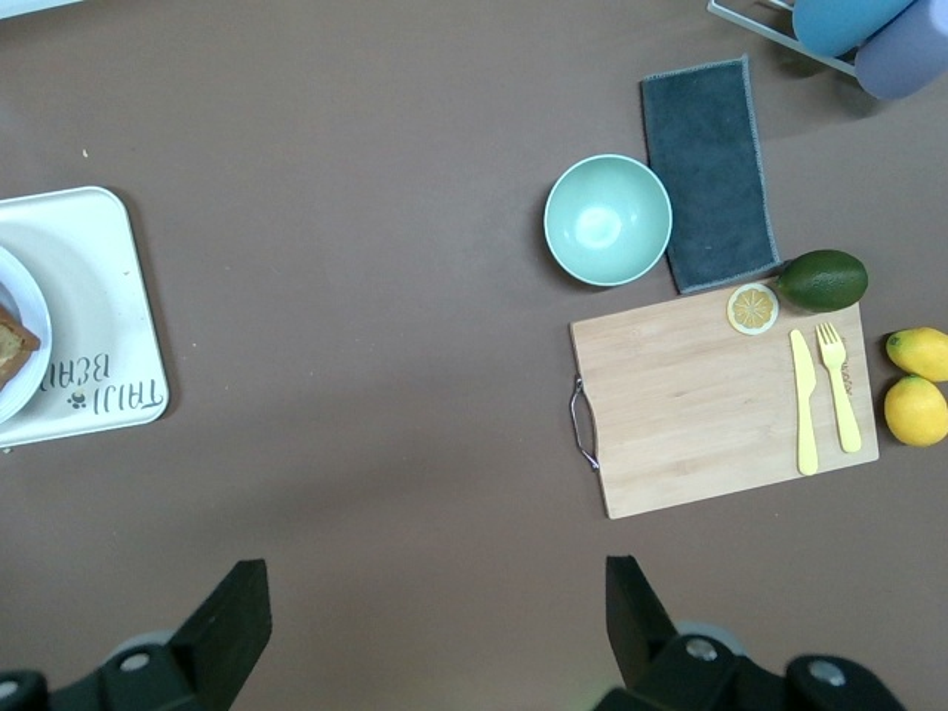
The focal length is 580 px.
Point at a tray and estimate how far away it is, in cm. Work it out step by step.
Position in the image: (70, 236)
Edge pixels: (47, 194), (86, 432)
Size in the image = √((86 - 47)² + (432 - 194)²) = 241 px
Actual size ≈ 26.6 cm
Distance = focal length · actual size / size in the image = 580 · 26.6 / 241 = 64.0 cm
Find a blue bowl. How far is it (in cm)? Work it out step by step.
Position in the image: (608, 218)
Edge pixels: (562, 265), (654, 173)
Size in the image = √((654 - 562)² + (265 - 173)²) = 130 px
Actual size ≈ 13.3 cm
Distance = focal length · actual size / size in the image = 580 · 13.3 / 130 = 59.3 cm
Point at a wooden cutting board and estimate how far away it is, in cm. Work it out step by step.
Position in the image: (692, 399)
Edge pixels: (593, 419), (865, 362)
Size in the image = √((865 - 593)² + (419 - 362)²) = 278 px
Actual size ≈ 32.3 cm
Distance = focal length · actual size / size in the image = 580 · 32.3 / 278 = 67.4 cm
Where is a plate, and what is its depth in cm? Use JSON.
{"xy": [21, 296], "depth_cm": 60.4}
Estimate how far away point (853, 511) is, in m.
0.685
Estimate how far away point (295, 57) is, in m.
0.611
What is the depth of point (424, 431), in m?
0.661
